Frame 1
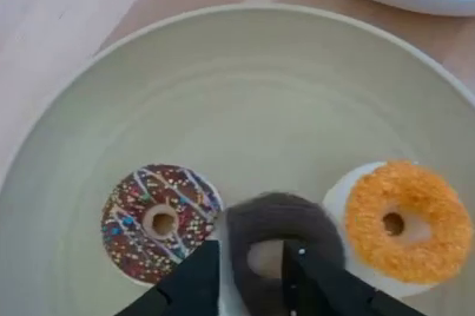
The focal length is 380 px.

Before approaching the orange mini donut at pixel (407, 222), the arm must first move 0.057 meters to the right and 0.002 meters up.
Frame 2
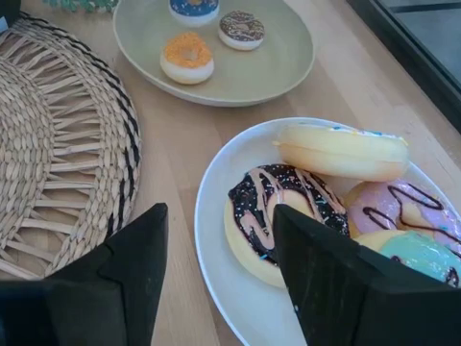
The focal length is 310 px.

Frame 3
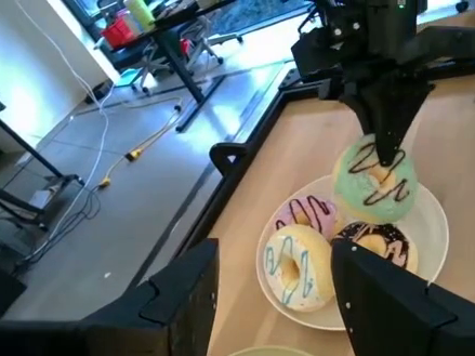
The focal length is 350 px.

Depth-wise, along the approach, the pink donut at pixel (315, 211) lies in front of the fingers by 0.266 meters.
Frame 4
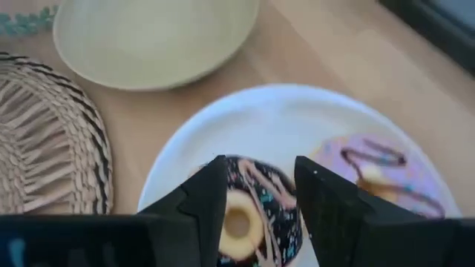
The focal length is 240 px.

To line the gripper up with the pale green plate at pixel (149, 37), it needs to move 0.099 meters to the left.
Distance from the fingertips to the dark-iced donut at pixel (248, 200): 0.041 meters.
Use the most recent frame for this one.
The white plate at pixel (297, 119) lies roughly 0.096 meters from the fingertips.
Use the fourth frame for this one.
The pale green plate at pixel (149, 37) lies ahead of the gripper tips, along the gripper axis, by 0.167 meters.
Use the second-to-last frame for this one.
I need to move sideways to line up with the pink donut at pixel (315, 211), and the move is 0.070 meters to the right.
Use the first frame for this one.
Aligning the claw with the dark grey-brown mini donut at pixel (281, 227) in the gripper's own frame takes 0.012 meters to the right and 0.006 meters up.
